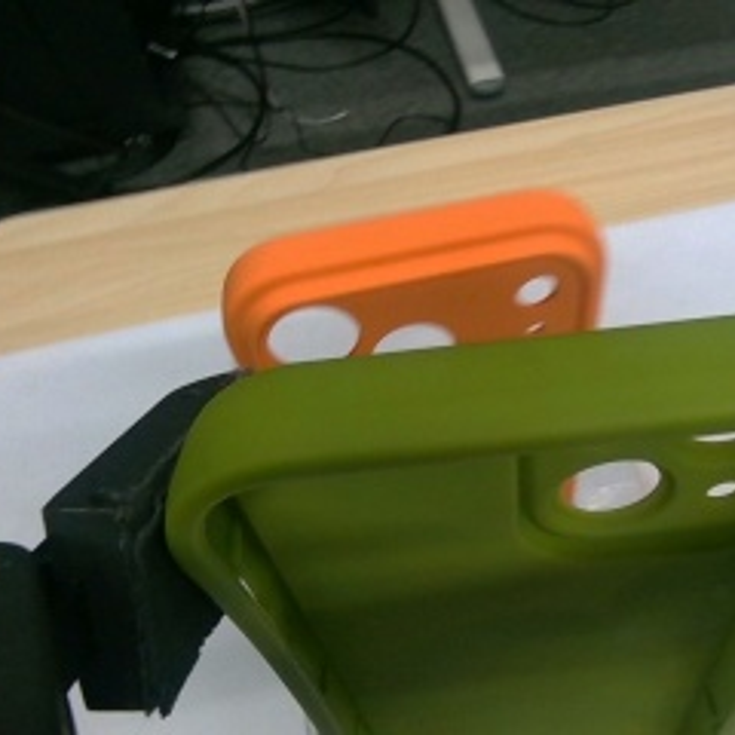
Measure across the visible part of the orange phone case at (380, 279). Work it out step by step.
Real size ≈ 7.0 cm
Edge pixels: (224, 297), (604, 255)
Size in pixels = √((604 − 224)² + (297 − 255)²) = 382 px
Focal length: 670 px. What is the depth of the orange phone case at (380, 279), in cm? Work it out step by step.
Depth = focal length × real size ÷ size in pixels = 670 × 7.0 ÷ 382 = 12.3 cm
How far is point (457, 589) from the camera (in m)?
0.085
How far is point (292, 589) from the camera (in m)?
0.083
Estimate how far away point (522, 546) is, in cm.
8.1
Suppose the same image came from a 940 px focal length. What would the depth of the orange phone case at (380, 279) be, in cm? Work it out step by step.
Depth = focal length × real size ÷ size in pixels = 940 × 7.0 ÷ 382 = 17.2 cm
